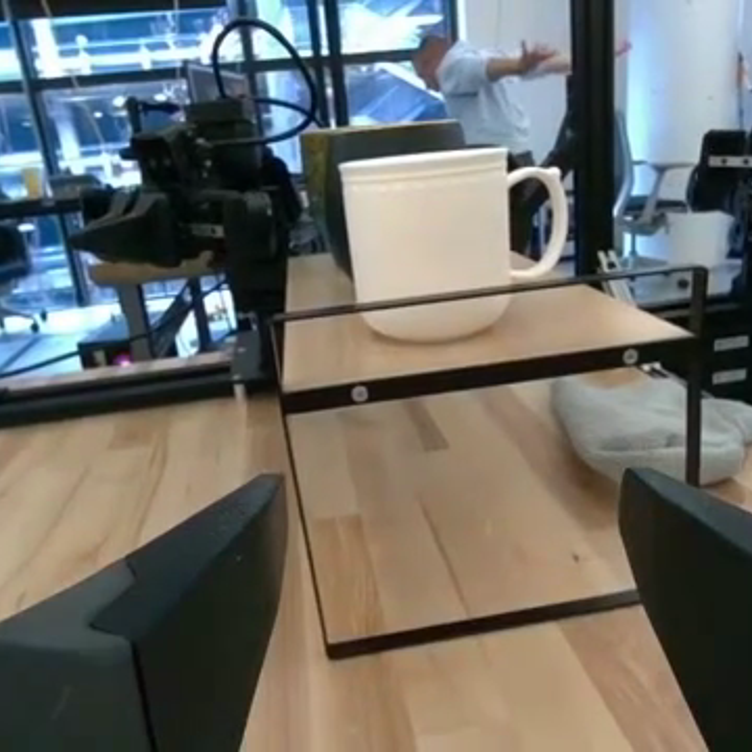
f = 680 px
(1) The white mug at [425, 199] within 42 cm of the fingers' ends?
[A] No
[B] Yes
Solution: B
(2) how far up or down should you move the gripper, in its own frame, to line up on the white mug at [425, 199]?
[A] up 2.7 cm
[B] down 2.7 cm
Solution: A
